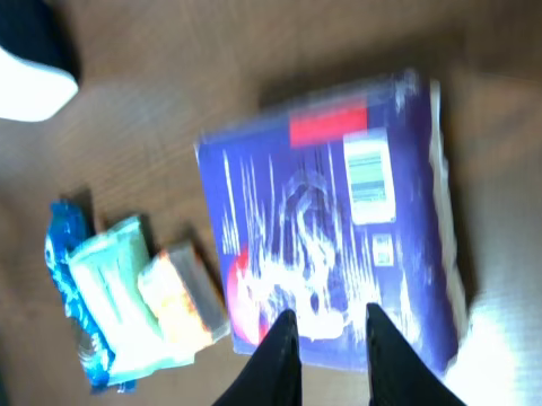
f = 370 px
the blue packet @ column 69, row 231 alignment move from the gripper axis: 23 centimetres left, 9 centimetres down
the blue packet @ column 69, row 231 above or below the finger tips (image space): above
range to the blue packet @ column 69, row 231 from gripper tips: 34 centimetres
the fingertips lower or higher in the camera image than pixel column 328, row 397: higher
